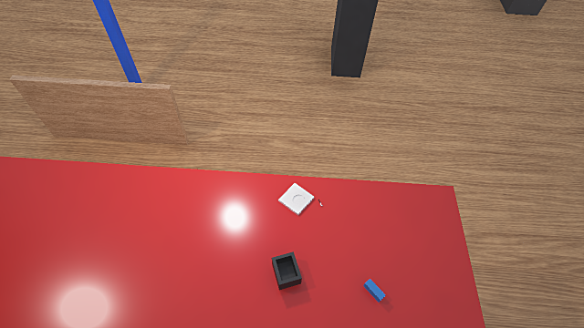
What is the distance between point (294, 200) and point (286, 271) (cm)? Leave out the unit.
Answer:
23.1
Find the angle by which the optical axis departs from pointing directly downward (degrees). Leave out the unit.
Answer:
35
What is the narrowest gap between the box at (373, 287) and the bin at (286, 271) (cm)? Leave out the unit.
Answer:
17.2
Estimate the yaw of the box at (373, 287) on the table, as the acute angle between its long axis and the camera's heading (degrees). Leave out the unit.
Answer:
42
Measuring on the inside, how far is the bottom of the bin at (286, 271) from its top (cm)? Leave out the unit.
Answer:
3.9
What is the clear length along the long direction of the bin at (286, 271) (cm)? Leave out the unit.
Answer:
6.0
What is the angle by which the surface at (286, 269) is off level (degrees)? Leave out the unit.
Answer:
0
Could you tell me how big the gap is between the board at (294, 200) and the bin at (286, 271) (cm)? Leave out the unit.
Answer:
13.8
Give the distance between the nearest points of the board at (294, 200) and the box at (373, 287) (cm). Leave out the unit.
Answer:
28.0
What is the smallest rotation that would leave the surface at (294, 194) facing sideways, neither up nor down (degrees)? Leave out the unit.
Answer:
84
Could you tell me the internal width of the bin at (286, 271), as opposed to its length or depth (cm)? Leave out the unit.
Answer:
4.6
